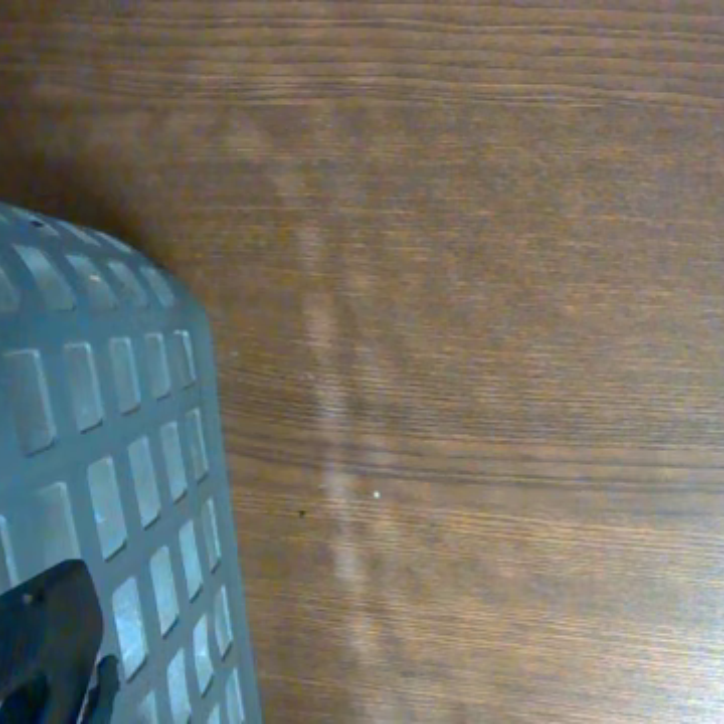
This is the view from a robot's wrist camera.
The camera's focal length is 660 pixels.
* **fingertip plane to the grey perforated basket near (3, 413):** 0.060 metres.
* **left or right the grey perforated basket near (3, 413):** Left.
